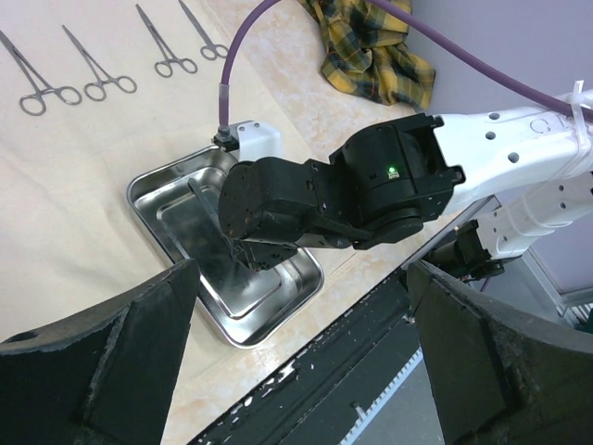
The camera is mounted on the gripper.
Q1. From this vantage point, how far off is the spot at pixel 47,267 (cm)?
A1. 37.5cm.

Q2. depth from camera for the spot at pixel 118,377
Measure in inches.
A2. 3.4in.

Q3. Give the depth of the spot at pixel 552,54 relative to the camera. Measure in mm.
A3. 674mm.

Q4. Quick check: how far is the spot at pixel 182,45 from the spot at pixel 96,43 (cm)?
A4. 12.7cm.

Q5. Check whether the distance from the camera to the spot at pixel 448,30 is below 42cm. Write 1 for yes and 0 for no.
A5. 0

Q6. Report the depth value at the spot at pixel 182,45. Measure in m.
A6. 0.582m.

